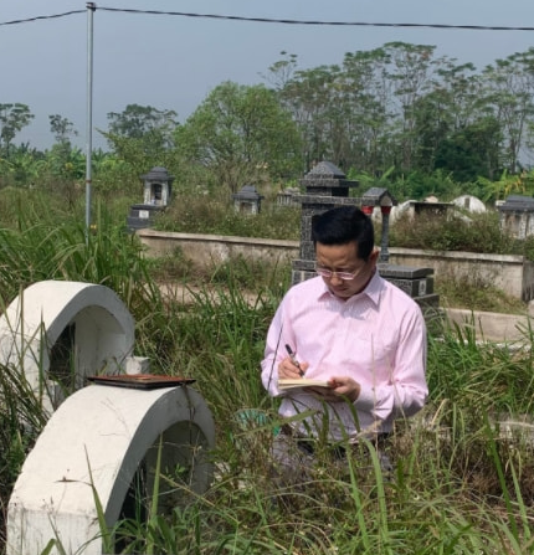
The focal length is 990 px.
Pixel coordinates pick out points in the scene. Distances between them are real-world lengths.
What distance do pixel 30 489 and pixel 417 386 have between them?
1.15 m

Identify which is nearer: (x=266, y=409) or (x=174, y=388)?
(x=174, y=388)

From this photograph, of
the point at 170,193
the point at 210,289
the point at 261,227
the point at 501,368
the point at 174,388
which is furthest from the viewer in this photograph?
the point at 170,193

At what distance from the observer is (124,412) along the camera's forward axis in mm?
2424

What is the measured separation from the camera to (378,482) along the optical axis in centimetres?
212

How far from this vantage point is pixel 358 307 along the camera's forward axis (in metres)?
2.94

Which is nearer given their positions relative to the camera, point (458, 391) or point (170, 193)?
point (458, 391)

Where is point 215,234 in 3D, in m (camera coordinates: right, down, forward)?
(-0.76, -0.64, 14.57)

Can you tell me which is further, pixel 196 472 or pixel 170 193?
pixel 170 193

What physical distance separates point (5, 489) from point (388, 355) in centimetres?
115

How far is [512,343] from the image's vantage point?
16.0 feet

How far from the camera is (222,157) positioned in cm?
2276

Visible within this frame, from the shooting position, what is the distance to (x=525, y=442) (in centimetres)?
354

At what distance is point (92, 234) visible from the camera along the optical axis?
17.0 ft

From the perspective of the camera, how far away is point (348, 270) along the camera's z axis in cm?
285

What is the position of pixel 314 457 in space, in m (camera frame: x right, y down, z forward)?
(0.13, 0.49, 2.68)

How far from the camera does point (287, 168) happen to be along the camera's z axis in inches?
992

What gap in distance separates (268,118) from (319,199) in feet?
43.6

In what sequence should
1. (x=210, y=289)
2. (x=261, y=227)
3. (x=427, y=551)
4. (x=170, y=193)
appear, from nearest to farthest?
1. (x=427, y=551)
2. (x=210, y=289)
3. (x=261, y=227)
4. (x=170, y=193)

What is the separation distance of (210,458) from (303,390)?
1.07 ft

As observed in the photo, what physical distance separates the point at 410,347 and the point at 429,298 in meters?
6.84

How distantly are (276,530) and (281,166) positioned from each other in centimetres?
2245

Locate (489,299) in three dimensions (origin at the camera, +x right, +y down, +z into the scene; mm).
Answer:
(2704, 271, 12056)
